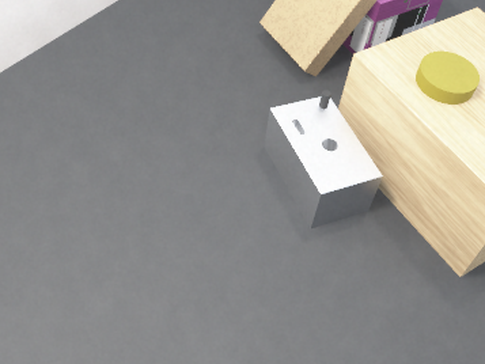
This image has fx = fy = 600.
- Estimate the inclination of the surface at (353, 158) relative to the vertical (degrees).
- 90°
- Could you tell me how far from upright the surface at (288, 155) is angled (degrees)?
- 1°
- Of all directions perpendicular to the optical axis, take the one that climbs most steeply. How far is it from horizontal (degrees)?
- 39°
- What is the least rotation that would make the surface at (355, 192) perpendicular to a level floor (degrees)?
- 0°
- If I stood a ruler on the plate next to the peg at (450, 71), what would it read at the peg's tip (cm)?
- 0.9 centimeters
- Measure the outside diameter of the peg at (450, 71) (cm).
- 3.6 centimeters
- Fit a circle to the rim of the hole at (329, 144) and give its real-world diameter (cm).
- 1.0 centimeters
